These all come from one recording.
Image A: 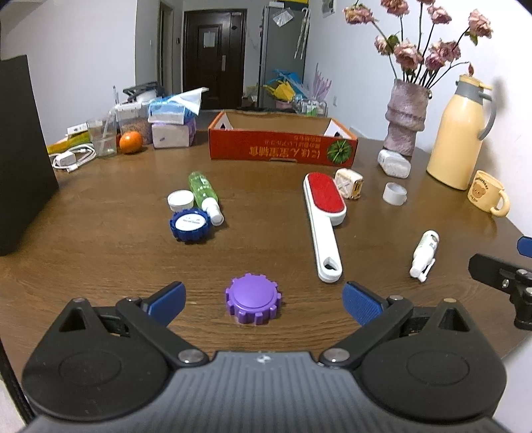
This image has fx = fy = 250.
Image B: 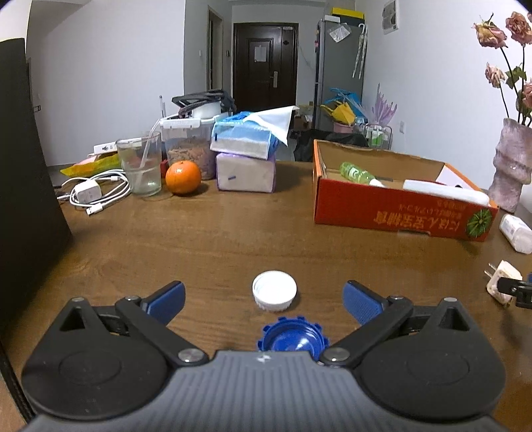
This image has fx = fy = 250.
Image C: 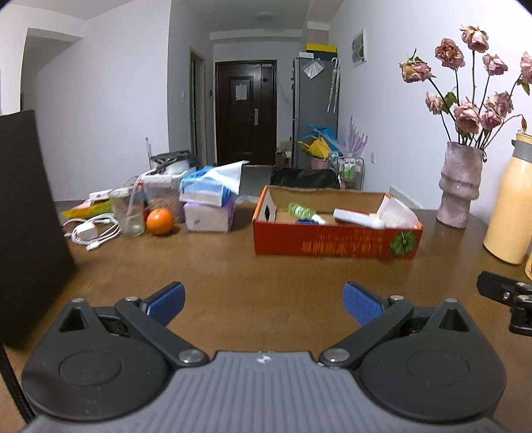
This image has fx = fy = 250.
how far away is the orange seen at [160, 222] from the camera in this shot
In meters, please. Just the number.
0.508

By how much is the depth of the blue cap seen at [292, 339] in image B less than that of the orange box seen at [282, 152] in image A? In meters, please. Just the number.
0.330

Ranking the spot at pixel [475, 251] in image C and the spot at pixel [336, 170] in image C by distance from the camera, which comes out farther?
spot at pixel [336, 170] in image C

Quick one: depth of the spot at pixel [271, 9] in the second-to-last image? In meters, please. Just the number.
3.168

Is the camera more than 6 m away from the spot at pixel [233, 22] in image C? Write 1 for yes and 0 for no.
0

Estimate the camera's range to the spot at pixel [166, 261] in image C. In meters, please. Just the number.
0.430

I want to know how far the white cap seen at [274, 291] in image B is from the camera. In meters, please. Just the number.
0.218

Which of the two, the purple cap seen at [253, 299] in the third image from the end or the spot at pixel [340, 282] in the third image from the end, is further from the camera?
spot at pixel [340, 282] in the third image from the end

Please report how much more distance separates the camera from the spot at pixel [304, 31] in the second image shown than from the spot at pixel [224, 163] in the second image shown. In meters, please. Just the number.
2.989

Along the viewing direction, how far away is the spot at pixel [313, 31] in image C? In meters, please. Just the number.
2.818

